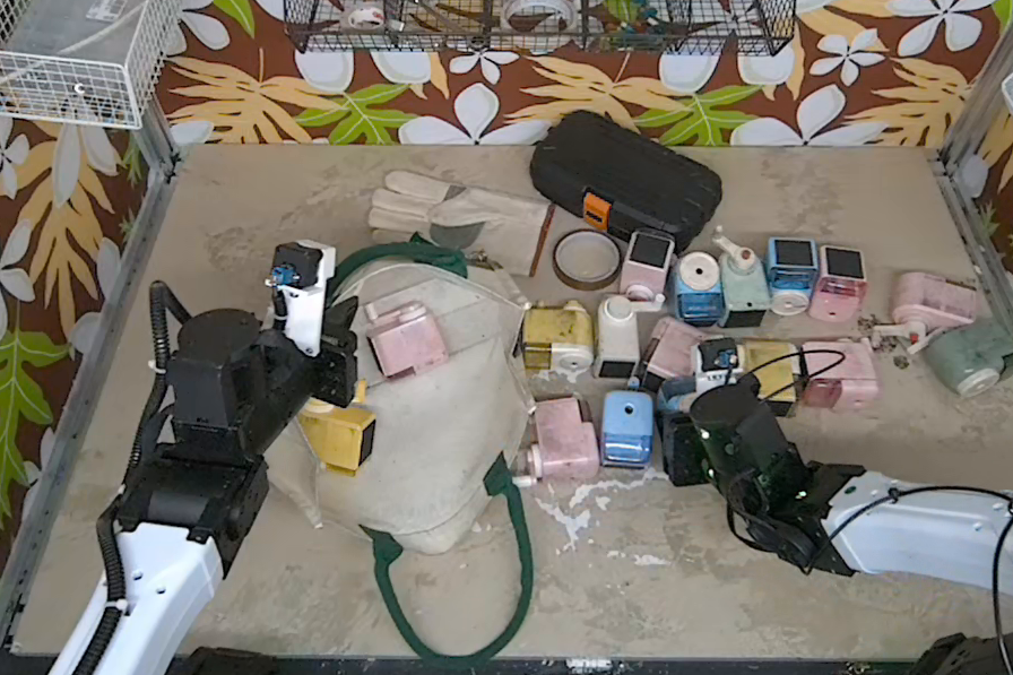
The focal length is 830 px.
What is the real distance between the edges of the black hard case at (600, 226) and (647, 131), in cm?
18.2
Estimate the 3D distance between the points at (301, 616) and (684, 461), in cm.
41.4
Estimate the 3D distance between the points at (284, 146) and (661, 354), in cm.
66.2
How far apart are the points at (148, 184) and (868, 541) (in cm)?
108.1
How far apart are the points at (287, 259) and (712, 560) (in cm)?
54.5
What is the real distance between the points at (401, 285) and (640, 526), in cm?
37.9
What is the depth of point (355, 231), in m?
1.145
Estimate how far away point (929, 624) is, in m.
0.837
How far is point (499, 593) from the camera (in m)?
0.844
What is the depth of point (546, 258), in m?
1.110
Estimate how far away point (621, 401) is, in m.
0.892
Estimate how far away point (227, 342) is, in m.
0.587
